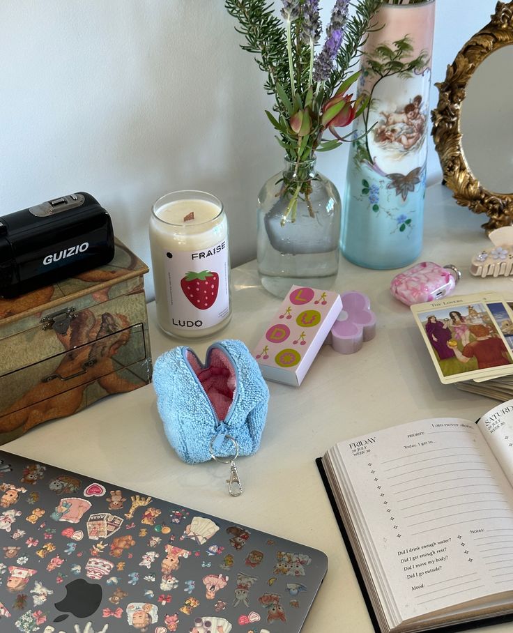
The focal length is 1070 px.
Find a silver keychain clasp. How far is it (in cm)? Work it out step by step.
Position in the image: (233, 471)
Edge pixels: (216, 436), (238, 496)
Size in pixels = √((238 - 216)² + (496 - 436)²) = 64 px
Physical size ≈ 5.1 cm
Depth = focal length · physical size / size in pixels = 1070 · 5.1 / 64 = 85.3 cm
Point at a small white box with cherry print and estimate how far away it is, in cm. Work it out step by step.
Position in the image: (297, 334)
Edge pixels: (268, 379), (324, 290)
Size in pixels = √((324 - 268)² + (379 - 290)²) = 105 px
Physical size ≈ 9.4 cm
Depth = focal length · physical size / size in pixels = 1070 · 9.4 / 105 = 95.8 cm
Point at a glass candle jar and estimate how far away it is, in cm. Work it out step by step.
Position in the image: (190, 263)
Edge pixels: (186, 191), (194, 337)
Size in pixels = √((194 - 186)² + (337 - 191)²) = 146 px
Physical size ≈ 13.0 cm
Depth = focal length · physical size / size in pixels = 1070 · 13.0 / 146 = 95.3 cm
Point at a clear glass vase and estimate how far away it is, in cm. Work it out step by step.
Position in the image: (298, 229)
Edge pixels: (283, 296), (301, 162)
Size in pixels = √((301 - 283)² + (296 - 162)²) = 135 px
Physical size ≈ 12.8 cm
Depth = focal length · physical size / size in pixels = 1070 · 12.8 / 135 = 101.5 cm
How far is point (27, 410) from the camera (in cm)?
88.2
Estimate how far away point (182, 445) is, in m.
0.856
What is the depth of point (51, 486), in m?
0.840
